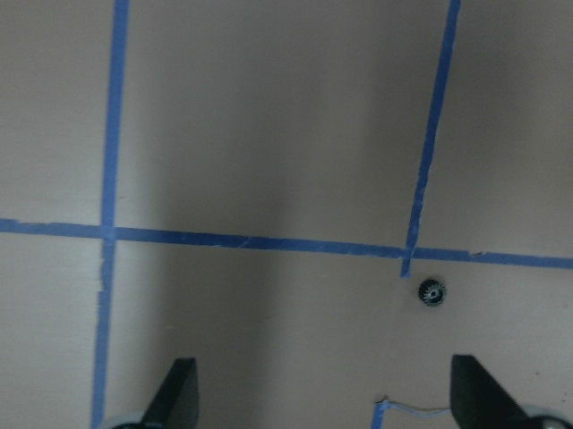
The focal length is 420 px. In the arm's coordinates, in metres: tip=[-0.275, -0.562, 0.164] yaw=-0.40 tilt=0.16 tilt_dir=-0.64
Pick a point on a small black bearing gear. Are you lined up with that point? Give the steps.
Small black bearing gear: pixel (432, 292)
Where the gripper would land: (271, 254)
Offset right in the picture ~ 0.141 m
Offset up in the picture ~ -0.043 m
Picture right, in the arm's axes = (cos(yaw), sin(yaw)) = (cos(-0.40), sin(-0.40)) = (0.921, -0.389)
Picture up, in the arm's axes = (-sin(yaw), cos(yaw)) = (0.389, 0.921)
Move = offset right * picture right + offset up * picture up = 0.141 * (0.921, -0.389) + (-0.043) * (0.389, 0.921) = (0.113, -0.094) m
New position = tip + move = (-0.275, -0.562) + (0.113, -0.094) = (-0.162, -0.656) m
Length of the move = sqrt(0.113**2 + (-0.094)**2) = 0.147 m
Lined up (within 0.02 m)? 0.147 >= 0.02, so no
